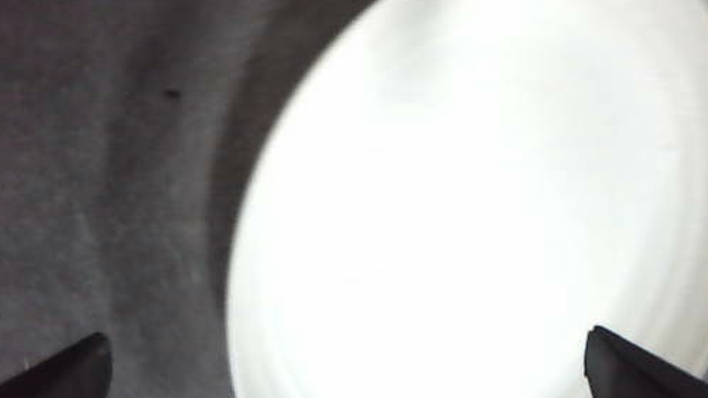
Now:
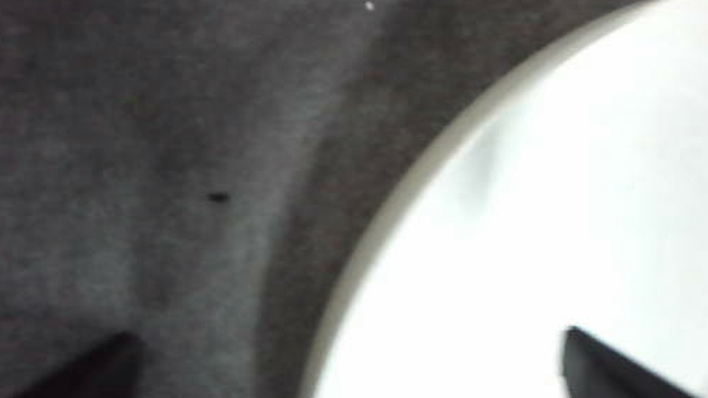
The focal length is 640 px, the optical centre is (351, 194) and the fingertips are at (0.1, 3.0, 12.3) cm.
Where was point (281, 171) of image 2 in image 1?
[221, 77]
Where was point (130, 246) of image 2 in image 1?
[105, 125]
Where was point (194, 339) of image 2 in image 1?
[156, 206]
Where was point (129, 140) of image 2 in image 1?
[101, 42]
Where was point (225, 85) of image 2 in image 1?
[174, 7]
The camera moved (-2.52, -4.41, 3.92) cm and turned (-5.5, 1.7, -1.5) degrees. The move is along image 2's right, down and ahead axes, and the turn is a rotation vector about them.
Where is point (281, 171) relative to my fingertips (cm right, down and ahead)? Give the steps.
In image 1: (221, 77)
Lens distortion: small
Without the rotation = (221, 77) rotated by (5.5, -1.7, 1.5) degrees = (202, 7)
Shift in y = 7 − 171 = -164 px
Pixels from centre = 7 − 194 = -187 px
Depth = (focal length × move down − pixels from centre × move ahead) / shift = (640 × (-4.41) − (-187) × 3.92) / (-164) = (-2822.4 − (-733.04)) / (-164) = -2089.36 / (-164) = 12.7 cm
Right of the camera = (x − centre x) × depth / focal length = (281 − 351) × 12.7 / 640 = -1.4 cm
Down from the camera = (y − centre y) × depth / focal length = (171 − 194) × 12.7 / 640 = -0.5 cm
From the fingertips = (right, down, depth) − fingertips = (-1.4, -0.5, 12.7) − (0.1, 3.0, 12.3) = (-1.5, -3.5, 0.4) cm
Between the fingers? no
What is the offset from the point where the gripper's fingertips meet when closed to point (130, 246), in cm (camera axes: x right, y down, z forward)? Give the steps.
In image 1: (105, 125)
Lens distortion: small
Without the rotation = (105, 125) rotated by (5.5, -1.7, 1.5) degrees = (82, 54)
Shift in y = 54 − 246 = -192 px
Pixels from centre = 54 − 194 = -140 px
Depth = (focal length × move down − pixels from centre × move ahead) / shift = (640 × (-4.41) − (-140) × 3.92) / (-192) = (-2822.4 − (-548.8)) / (-192) = -2273.6 / (-192) = 11.8 cm
Right of the camera = (x − centre x) × depth / focal length = (130 − 351) × 11.8 / 640 = -4.1 cm
Down from the camera = (y − centre y) × depth / focal length = (246 − 194) × 11.8 / 640 = 1.0 cm
From the fingertips = (right, down, depth) − fingertips = (-4.1, 1.0, 11.8) − (0.1, 3.0, 12.3) = (-4.2, -2.0, -0.5) cm
Between the fingers? no
